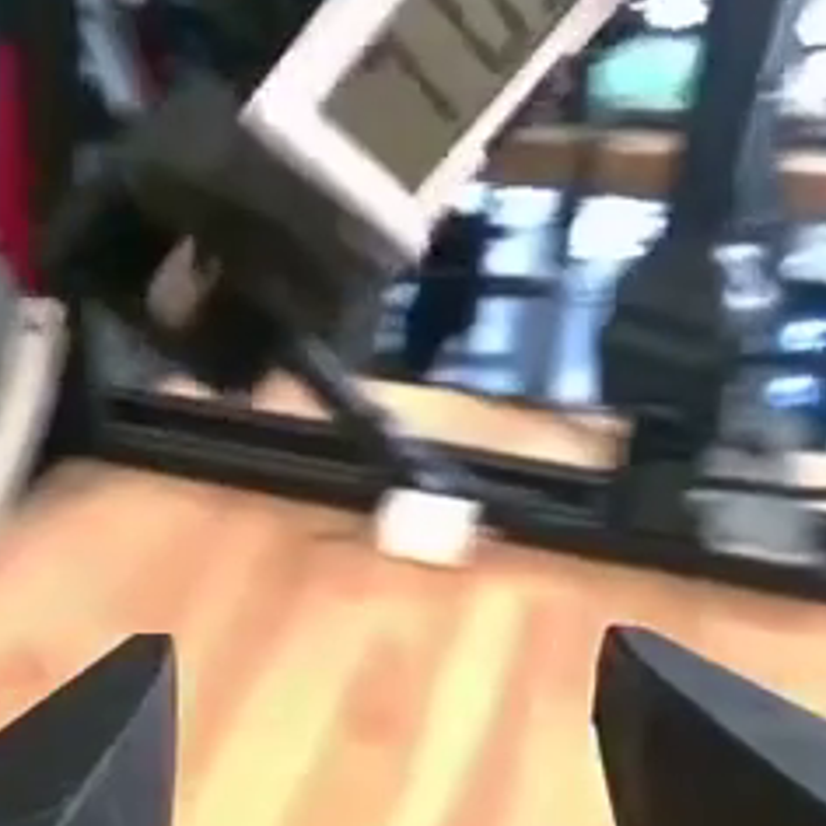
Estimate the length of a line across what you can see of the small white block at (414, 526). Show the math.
Actual size ≈ 5.4 cm
Opposite edges: (380, 520), (473, 537)
Size in pixels = √((473 − 380)² + (537 − 520)²) = 95 px
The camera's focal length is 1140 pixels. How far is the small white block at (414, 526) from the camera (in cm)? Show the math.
Distance = focal length × actual size / size in pixels = 1140 × 5.4 / 95 = 64.8 cm
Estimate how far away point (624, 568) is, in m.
0.648
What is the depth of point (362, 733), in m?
0.521
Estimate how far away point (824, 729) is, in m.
0.083
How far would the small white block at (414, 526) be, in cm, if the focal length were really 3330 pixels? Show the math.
Distance = focal length × actual size / size in pixels = 3330 × 5.4 / 95 = 189.3 cm
